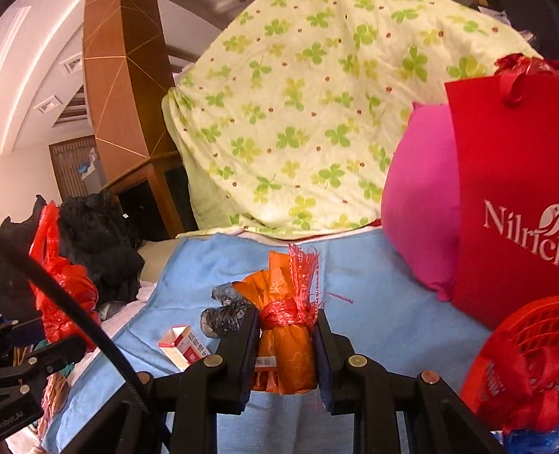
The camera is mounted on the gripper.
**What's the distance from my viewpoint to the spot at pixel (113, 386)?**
0.316 metres.

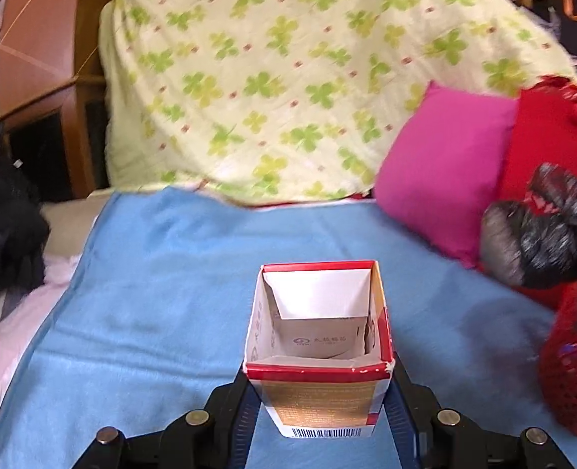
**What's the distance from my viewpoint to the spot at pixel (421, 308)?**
0.381 metres.

